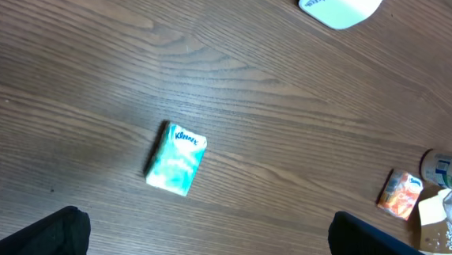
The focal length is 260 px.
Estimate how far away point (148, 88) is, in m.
0.307
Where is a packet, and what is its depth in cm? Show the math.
Location: (403, 189)
Edges: (390, 214), (410, 174)
Span in pixels = √((410 - 390)² + (214 - 174)²) = 45 px
Real span ≈ 7.7 cm
Depth = focal length · real span / span in pixels = 260 · 7.7 / 45 = 44.5 cm
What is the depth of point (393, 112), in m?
0.449
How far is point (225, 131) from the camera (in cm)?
34.6
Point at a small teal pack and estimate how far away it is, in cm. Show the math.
Location: (182, 147)
Edges: (164, 189), (188, 131)
Span in pixels = √((188 - 164)² + (189 - 131)²) = 63 px
Real span ≈ 7.2 cm
Depth = focal length · real span / span in pixels = 260 · 7.2 / 63 = 29.7 cm
